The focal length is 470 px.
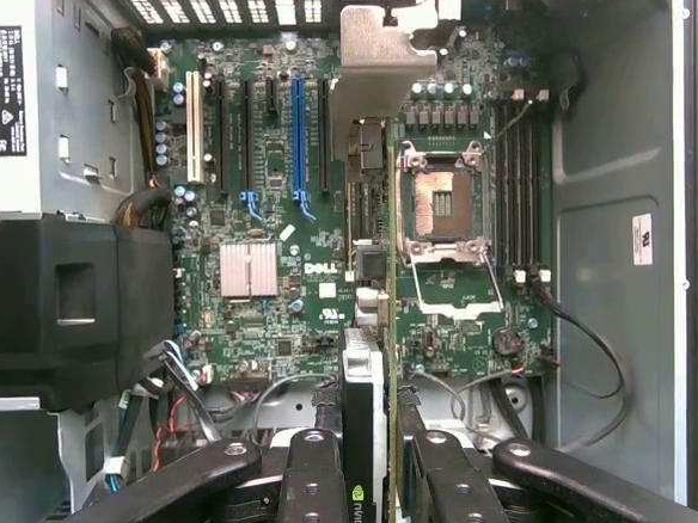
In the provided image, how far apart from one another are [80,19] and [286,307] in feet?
0.779

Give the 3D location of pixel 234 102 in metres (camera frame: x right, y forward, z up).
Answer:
(-0.092, 0.376, 0.128)

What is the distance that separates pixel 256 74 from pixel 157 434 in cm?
29.3

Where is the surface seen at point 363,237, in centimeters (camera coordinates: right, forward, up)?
(1.2, 38.0, 2.0)

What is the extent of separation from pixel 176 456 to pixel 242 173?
0.226 m

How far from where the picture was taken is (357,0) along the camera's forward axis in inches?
14.34

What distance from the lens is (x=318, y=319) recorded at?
15.08 inches

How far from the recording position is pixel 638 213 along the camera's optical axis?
28.8 centimetres

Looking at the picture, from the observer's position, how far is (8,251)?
226 mm

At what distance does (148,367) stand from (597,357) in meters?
0.307

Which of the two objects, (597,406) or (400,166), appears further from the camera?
(400,166)

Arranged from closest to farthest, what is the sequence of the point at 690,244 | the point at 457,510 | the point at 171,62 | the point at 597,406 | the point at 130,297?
the point at 457,510
the point at 690,244
the point at 130,297
the point at 597,406
the point at 171,62

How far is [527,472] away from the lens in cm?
9.3

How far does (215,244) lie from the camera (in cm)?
37.7

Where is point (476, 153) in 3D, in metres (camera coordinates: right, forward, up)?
(0.103, 0.385, 0.088)

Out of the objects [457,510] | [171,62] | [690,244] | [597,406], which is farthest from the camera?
[171,62]

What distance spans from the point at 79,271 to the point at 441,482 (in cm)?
22.8

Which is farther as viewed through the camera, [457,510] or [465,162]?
[465,162]

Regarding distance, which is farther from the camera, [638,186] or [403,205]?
[403,205]

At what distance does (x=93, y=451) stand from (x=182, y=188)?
0.197 m

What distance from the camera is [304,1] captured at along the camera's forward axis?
33.6 cm

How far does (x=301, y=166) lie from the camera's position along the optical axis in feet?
1.225

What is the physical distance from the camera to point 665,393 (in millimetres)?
261
